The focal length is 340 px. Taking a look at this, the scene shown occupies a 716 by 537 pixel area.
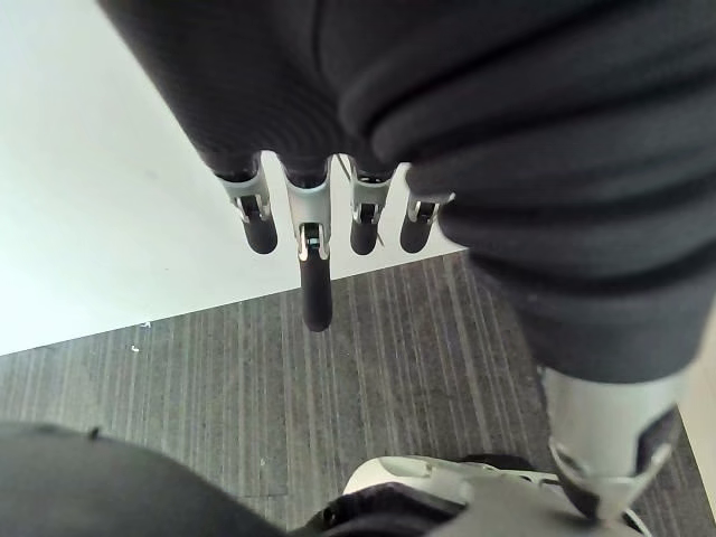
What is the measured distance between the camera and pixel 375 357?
2.115ft

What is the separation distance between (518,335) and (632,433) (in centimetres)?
56.3

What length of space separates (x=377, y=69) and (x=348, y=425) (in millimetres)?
640

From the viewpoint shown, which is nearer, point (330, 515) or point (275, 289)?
point (330, 515)

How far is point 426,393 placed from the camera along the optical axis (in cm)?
61.0

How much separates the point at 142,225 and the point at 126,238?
0.190ft

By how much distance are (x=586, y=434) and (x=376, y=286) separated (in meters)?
0.606

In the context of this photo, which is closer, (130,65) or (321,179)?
(321,179)

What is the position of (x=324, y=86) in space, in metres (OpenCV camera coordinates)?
(-0.009, -0.038, 0.067)

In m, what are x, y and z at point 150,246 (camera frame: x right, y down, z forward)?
(-0.354, -0.049, 0.548)

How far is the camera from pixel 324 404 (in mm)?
639

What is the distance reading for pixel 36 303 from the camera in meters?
0.723

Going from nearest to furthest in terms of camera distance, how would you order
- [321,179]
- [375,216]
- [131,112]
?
[321,179] < [375,216] < [131,112]

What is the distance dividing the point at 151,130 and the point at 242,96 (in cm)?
31.7

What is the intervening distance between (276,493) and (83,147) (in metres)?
0.604

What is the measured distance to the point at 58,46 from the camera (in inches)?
9.15

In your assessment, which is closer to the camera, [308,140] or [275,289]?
[308,140]

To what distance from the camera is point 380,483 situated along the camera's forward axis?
10.6 centimetres

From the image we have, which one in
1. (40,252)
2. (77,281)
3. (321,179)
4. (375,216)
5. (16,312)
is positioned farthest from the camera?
(16,312)

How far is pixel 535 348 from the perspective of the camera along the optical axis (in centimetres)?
7.7

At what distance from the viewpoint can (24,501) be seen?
3.11 inches

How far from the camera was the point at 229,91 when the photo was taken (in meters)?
0.071

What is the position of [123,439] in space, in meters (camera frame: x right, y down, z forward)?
(-0.527, 0.348, 0.725)
